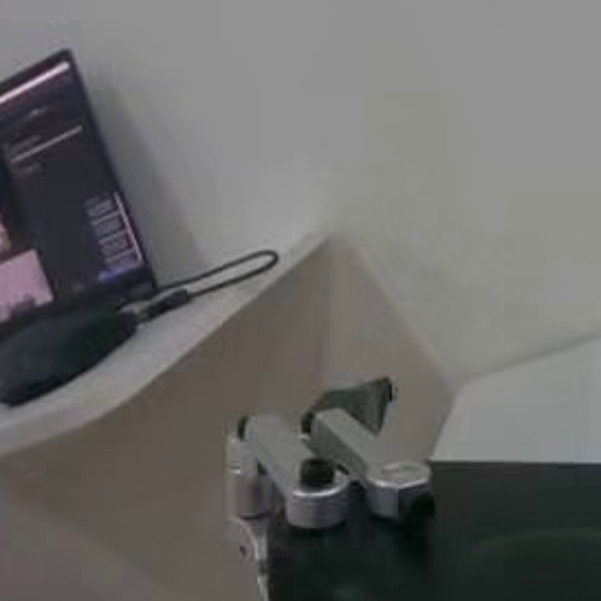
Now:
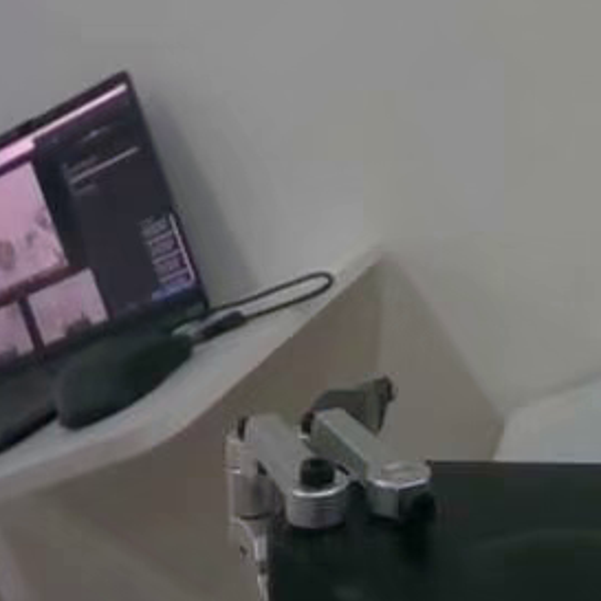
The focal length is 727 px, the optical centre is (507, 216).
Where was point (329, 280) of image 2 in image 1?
[274, 258]
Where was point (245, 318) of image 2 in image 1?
[191, 295]
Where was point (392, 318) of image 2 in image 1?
[342, 296]
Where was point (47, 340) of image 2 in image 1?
out of view
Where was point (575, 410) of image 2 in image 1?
[521, 384]
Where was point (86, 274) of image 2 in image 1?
[30, 254]
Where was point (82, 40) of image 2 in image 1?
[22, 17]
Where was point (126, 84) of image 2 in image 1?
[68, 63]
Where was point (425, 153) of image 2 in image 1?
[373, 132]
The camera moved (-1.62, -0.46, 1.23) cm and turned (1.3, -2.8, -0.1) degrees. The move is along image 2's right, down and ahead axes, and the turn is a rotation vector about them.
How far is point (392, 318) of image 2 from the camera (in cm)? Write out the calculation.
In image 1: (342, 296)
Lens distortion: small
Without the rotation = (342, 296) rotated by (-1.3, 2.8, 0.1) degrees = (378, 312)
Parallax in x = 378 - 392 = -14 px
Pixels from centre = 378 - 507 = -129 px
Depth = (focal length * move right - pixels from centre * move ahead) / parallax = (727 * (-1.62) - (-129) * 1.23) / (-14) = (-1177.74 - (-158.67)) / (-14) = -1019.07 / (-14) = 72.8 cm
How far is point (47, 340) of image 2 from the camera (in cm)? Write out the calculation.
In image 1: out of view, so can't triangulate
Depth: about 77.3 cm
